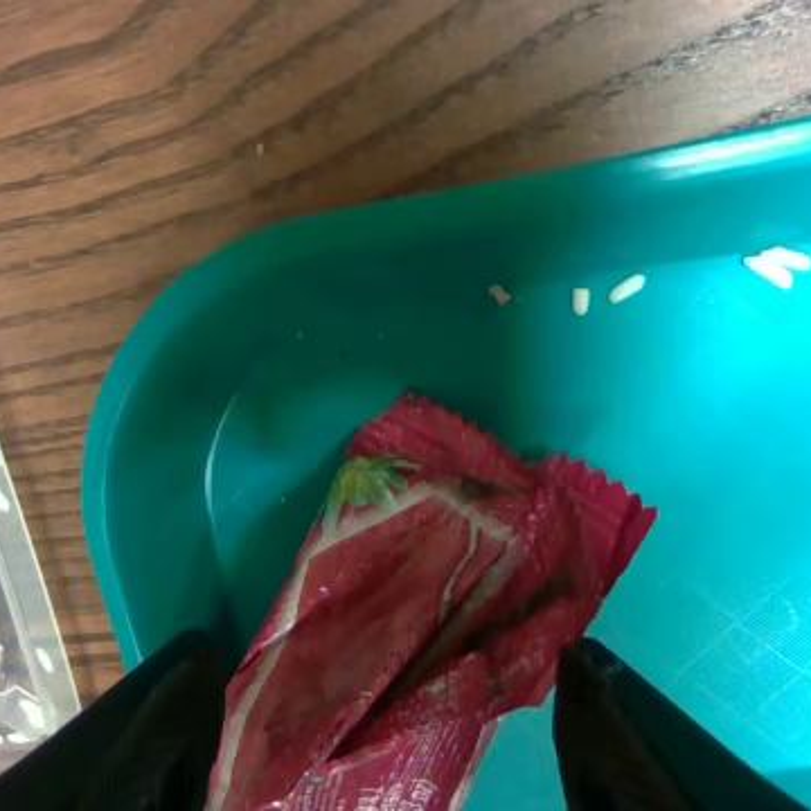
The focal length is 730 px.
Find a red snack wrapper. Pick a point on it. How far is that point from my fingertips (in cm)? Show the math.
Where the fingertips would meet: pixel (384, 666), depth ≈ 9.5 cm
Red snack wrapper: pixel (471, 544), depth ≈ 10.3 cm
Ahead = object depth - fingertip depth = 10.3 - 9.5 = 0.8 cm
Right of the fingertips ≈ 1.2 cm
Down from the fingertips ≈ -1.5 cm
Total distance = sqrt(ahead^2 + right^2 + down^2) = sqrt(0.8^2 + 1.2^2 + (-1.5)^2) = 2.1 cm
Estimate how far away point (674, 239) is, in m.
0.096
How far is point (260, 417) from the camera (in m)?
0.120
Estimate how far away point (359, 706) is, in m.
0.099
